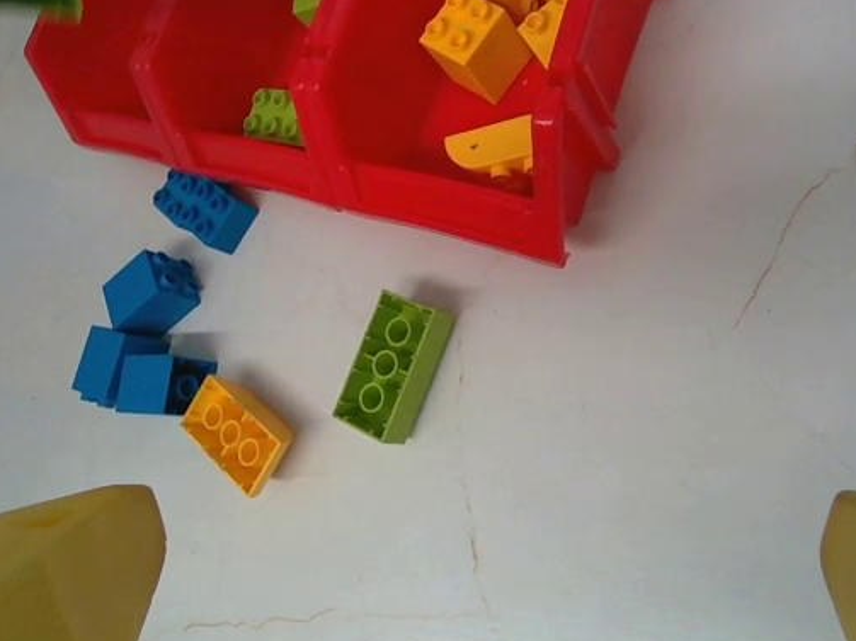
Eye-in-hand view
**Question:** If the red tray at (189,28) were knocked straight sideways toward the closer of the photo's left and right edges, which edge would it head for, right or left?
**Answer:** left

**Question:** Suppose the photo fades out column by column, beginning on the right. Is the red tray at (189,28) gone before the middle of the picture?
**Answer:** no

